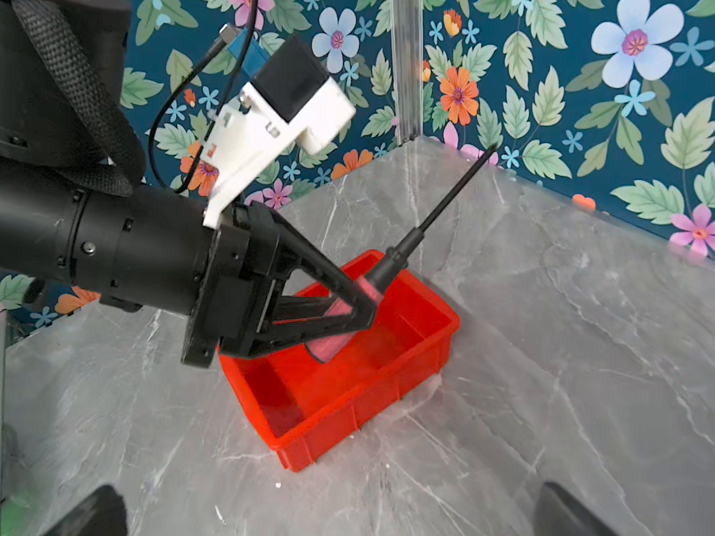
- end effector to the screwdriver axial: 17 cm
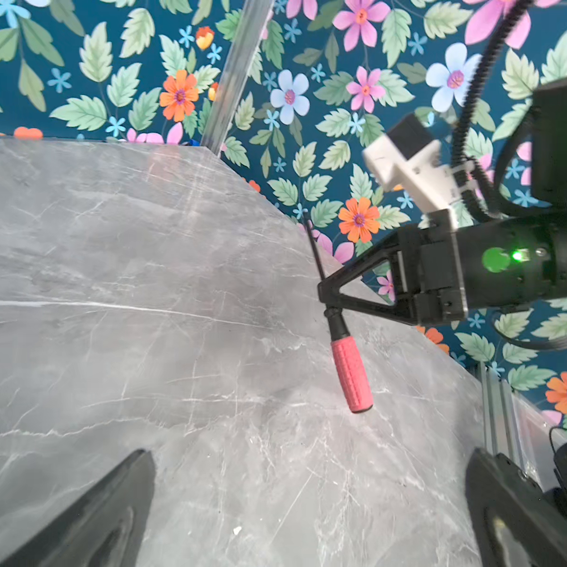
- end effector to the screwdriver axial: 14 cm
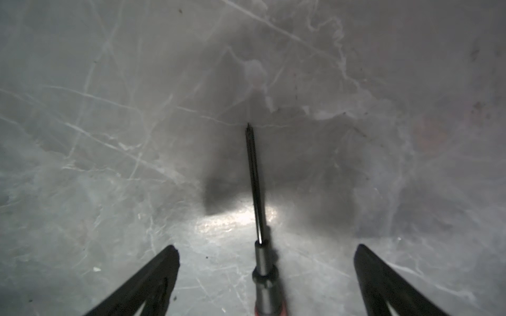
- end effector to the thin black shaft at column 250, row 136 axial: 3 cm
